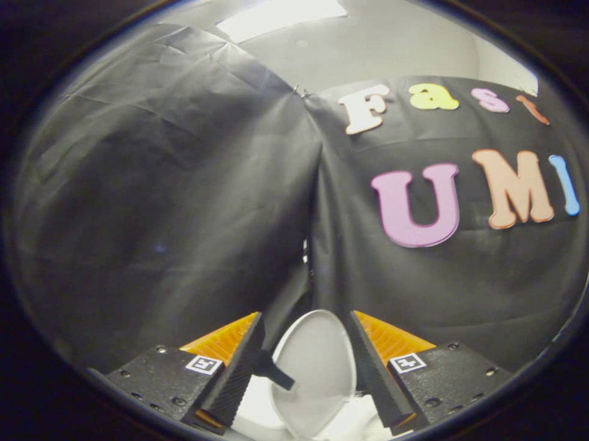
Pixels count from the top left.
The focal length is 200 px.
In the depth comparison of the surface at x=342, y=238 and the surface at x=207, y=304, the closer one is the surface at x=207, y=304.
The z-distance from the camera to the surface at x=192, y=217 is 41.9 cm.
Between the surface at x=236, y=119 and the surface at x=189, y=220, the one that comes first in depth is the surface at x=189, y=220.
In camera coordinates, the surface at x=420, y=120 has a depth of 60.8 cm.
